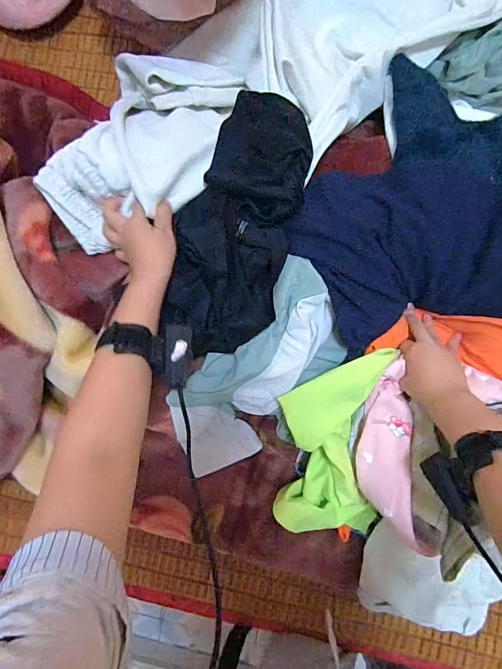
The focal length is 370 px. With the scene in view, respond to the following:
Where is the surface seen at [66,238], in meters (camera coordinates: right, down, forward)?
(-0.255, -0.133, 0.506)

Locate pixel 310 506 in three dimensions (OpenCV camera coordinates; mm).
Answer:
(80, 230, 489)

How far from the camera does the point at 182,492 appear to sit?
60.9 cm

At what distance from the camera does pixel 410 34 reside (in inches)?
20.56

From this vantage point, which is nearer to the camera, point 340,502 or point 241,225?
point 241,225

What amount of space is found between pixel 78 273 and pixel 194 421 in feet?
0.88

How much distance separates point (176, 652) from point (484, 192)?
141.4 cm

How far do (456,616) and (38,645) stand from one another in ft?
2.12

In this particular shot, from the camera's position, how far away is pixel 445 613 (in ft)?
1.86

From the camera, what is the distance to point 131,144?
1.487 feet

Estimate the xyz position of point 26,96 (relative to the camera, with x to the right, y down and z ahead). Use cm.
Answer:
(-40.3, -42.6, 65.6)

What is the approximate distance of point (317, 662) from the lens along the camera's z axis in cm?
60.1

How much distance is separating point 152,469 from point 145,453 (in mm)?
29

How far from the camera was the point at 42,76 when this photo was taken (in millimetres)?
653

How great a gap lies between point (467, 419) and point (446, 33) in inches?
21.80

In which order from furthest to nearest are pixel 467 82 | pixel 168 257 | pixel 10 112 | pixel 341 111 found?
pixel 10 112 → pixel 467 82 → pixel 341 111 → pixel 168 257

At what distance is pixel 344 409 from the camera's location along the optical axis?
0.49 m

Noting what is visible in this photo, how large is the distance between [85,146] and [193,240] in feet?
0.59

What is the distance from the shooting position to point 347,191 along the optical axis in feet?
1.53

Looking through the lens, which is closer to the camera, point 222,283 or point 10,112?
point 222,283

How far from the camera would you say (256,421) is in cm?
56.4

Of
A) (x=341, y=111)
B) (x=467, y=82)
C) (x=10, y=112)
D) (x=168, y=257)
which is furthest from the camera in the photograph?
(x=10, y=112)

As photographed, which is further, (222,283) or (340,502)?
(340,502)
